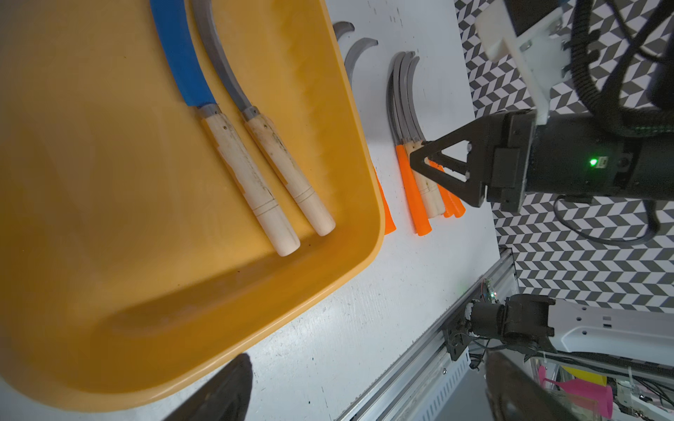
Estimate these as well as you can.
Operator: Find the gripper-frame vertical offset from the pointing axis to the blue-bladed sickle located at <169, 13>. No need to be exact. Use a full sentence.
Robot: For the arm to point straight at the blue-bladed sickle located at <169, 13>, its up/down shift in the gripper frame is 14 centimetres up.
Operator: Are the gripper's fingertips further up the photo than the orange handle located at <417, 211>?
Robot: No.
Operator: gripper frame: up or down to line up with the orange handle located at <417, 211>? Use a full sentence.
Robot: For pointing at the orange handle located at <417, 211>, the required vertical shift in the gripper's own frame is down.
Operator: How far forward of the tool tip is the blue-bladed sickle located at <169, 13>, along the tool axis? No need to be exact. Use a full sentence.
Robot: The forward distance from the fingertips along the tool axis to the blue-bladed sickle located at <169, 13> is 18 centimetres.
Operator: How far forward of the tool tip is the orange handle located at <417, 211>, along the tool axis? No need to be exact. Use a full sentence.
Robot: The forward distance from the fingertips along the tool axis to the orange handle located at <417, 211> is 29 centimetres.
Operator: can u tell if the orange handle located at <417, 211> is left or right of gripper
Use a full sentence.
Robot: For alignment with the orange handle located at <417, 211>, the direction of travel is right.
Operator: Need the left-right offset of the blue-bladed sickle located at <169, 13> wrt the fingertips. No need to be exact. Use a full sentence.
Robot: The lateral shift required before the jaws line up with the blue-bladed sickle located at <169, 13> is 15 centimetres to the left.
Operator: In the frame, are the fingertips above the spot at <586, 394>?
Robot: Yes.
